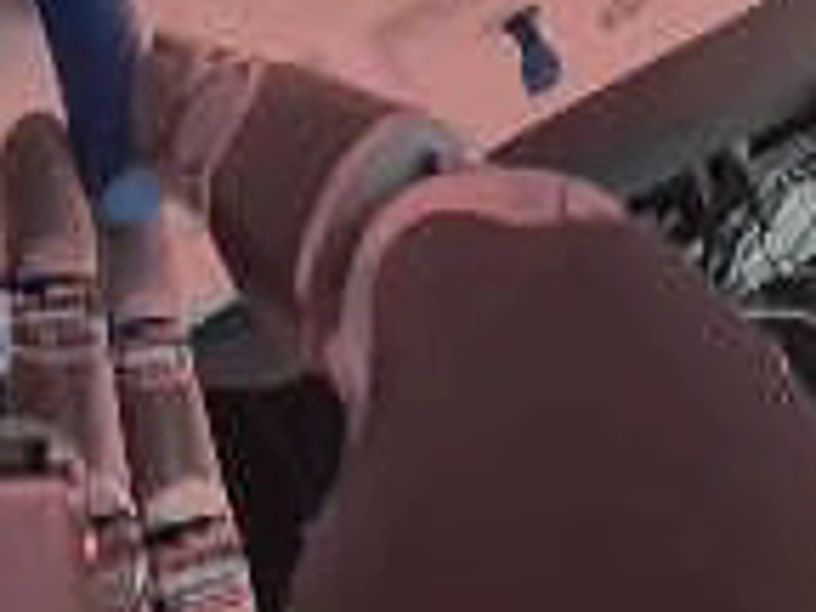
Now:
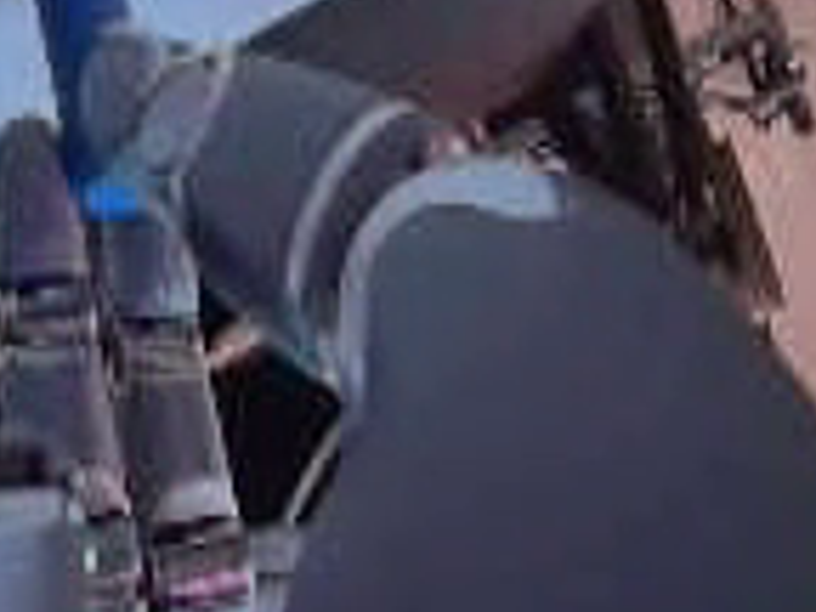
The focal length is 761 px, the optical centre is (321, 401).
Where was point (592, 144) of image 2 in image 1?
out of view
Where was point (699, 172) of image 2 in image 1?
out of view
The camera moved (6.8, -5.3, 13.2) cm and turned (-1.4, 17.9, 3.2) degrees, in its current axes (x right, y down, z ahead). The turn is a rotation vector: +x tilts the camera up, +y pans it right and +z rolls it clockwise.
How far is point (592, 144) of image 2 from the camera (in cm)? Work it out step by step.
In image 1: out of view, so can't triangulate
Estimated depth ≈ 58.7 cm
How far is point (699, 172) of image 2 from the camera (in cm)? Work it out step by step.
In image 1: out of view, so can't triangulate
Estimated depth ≈ 56.5 cm
